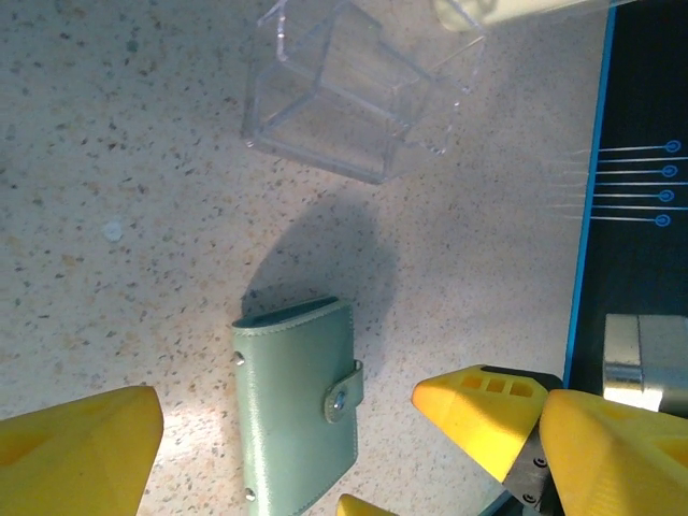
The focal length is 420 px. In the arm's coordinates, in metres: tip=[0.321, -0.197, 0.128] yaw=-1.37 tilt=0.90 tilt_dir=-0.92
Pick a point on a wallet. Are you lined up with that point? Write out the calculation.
Wallet: pixel (297, 371)
Spot straight below the gripper: (138, 317)
Gap right in the image ≈ 0.065 m
Gap up in the image ≈ -0.037 m
Image right, in the arm's axes = (cos(yaw), sin(yaw)) = (cos(-1.37), sin(-1.37)) = (0.199, -0.980)
Image up, in the arm's axes = (-sin(yaw), cos(yaw)) = (0.980, 0.199)
Move = gap right * image right + gap up * image up = 0.065 * (0.199, -0.980) + (-0.037) * (0.980, 0.199) = (-0.023, -0.071) m
Target = tip + move = (0.321, -0.197) + (-0.023, -0.071) = (0.298, -0.268) m
Length of the move = sqrt((-0.023)^2 + (-0.071)^2) = 0.075 m
Lined up (within 0.02 m)? 0.075 >= 0.02, so no
